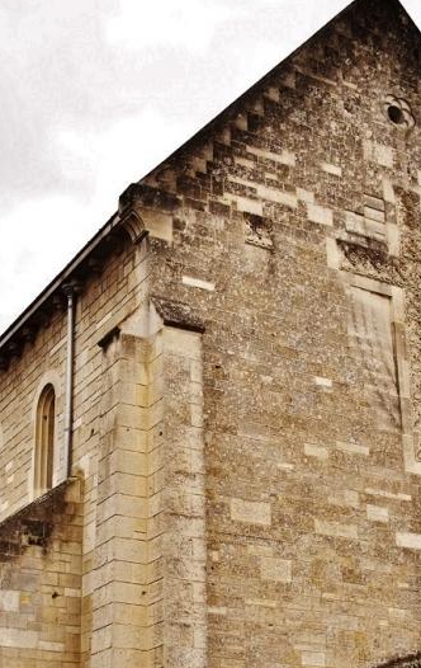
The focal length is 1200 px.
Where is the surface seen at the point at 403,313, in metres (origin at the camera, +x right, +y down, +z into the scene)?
(2.65, -0.27, 16.69)

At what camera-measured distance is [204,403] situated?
14139mm

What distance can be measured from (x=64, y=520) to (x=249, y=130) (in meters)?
5.64

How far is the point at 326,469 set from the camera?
14877 mm

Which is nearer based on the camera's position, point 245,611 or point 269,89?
point 245,611

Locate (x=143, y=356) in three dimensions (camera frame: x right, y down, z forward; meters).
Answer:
(-0.78, 0.26, 14.06)

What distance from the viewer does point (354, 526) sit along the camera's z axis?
1481cm

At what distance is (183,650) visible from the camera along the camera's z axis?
12514 millimetres

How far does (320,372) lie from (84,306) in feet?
10.5

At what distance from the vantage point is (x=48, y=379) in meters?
16.5

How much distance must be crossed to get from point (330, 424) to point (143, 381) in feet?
8.74

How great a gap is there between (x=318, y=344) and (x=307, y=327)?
0.27m

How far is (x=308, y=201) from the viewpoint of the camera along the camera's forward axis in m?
16.3

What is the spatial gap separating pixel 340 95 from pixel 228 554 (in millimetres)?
7105

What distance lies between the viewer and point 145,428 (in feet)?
45.2

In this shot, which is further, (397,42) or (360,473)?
(397,42)

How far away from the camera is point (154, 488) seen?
526 inches

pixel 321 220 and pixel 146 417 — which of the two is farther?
pixel 321 220

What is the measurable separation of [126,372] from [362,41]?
6953 millimetres

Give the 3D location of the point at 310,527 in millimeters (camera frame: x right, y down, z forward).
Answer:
(1206, 2329, 14368)

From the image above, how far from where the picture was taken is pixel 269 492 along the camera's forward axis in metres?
14.2
